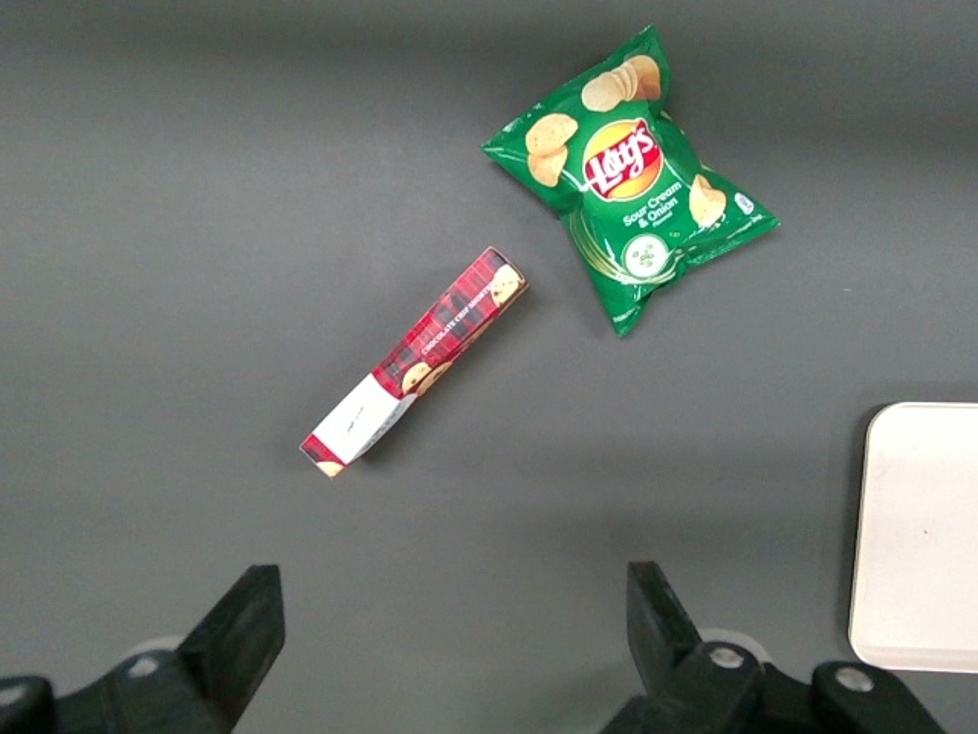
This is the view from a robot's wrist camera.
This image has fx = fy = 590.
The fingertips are 412 mm off the table.
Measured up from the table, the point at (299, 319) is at 0 mm.
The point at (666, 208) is 60 mm above the table.
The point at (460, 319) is 86 mm above the table.
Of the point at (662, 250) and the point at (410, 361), the point at (662, 250) is lower.
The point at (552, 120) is 62 mm above the table.
